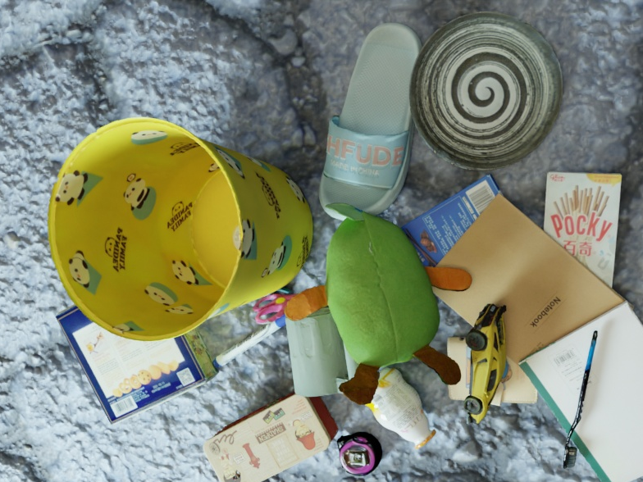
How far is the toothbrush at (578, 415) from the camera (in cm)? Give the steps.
Edge pixels: (593, 331), (568, 468)
Physical size parallel to the image plane ≈ 16.7 cm
Size in the image = √((593 − 568)² + (468 − 331)²) = 139 px
Focal length ≈ 750 px
Distance from the camera = focal length × physical size / size in the image = 750 × 16.7 / 139 = 90.1 cm
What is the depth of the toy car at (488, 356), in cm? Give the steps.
Edge pixels: (486, 305), (484, 416)
Physical size parallel to the image plane ≈ 13.4 cm
Size in the image = √((486 − 484)² + (416 − 305)²) = 111 px
Distance from the camera = focal length × physical size / size in the image = 750 × 13.4 / 111 = 90.5 cm
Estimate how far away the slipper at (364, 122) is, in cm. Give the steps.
Edge pixels: (389, 23), (361, 210)
Physical size parallel to the image plane ≈ 23.0 cm
Size in the image = √((389 − 361)² + (210 − 23)²) = 189 px
Distance from the camera = focal length × physical size / size in the image = 750 × 23.0 / 189 = 91.3 cm
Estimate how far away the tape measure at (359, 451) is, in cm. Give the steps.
Edge pixels: (339, 453), (382, 453)
Physical size parallel to the image plane ≈ 5.8 cm
Size in the image = 382 − 339 = 43 px
Distance from the camera = focal length × physical size / size in the image = 750 × 5.8 / 43 = 101.2 cm
